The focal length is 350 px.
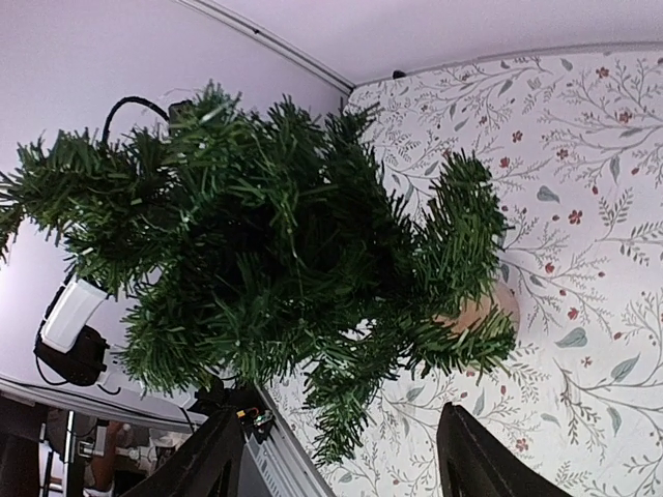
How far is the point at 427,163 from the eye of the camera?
521mm

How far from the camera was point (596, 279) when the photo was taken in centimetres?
27.2

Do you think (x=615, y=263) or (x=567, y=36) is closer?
(x=615, y=263)

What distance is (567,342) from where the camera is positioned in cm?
27.8

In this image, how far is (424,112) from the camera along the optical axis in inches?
22.31

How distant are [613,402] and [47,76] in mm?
1033

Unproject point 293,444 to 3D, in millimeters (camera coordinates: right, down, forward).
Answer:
(-70, 350, 556)

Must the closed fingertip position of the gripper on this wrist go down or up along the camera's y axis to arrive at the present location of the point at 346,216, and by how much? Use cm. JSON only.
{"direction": "up", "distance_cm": 6.8}

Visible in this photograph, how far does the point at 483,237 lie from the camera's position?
170mm

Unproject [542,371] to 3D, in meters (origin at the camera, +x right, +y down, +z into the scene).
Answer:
(0.204, 0.122, 0.289)

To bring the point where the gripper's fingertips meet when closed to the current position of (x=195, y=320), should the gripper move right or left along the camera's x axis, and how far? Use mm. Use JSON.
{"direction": "left", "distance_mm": 64}

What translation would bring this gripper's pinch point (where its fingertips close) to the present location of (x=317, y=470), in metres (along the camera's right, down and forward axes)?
(-0.027, 0.306, 0.395)

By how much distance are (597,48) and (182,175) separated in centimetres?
49.2

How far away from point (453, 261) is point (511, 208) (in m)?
0.227

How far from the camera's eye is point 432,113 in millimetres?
546

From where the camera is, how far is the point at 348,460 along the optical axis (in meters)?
0.446

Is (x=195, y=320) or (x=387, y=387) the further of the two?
(x=387, y=387)

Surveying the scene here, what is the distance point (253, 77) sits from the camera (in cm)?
75.6

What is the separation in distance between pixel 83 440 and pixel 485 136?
49.04 inches

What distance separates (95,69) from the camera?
57.3 cm

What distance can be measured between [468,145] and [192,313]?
1.438 feet

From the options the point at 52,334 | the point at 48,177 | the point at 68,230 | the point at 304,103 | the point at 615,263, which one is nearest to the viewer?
the point at 48,177

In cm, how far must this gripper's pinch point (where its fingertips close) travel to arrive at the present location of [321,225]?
10.6

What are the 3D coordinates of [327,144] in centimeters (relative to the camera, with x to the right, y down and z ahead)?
(-0.3, -5.6, 18.7)

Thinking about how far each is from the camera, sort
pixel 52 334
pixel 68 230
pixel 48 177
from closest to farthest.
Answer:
pixel 48 177 → pixel 68 230 → pixel 52 334

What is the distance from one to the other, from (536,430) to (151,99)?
861 mm

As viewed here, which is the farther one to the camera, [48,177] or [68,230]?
[68,230]
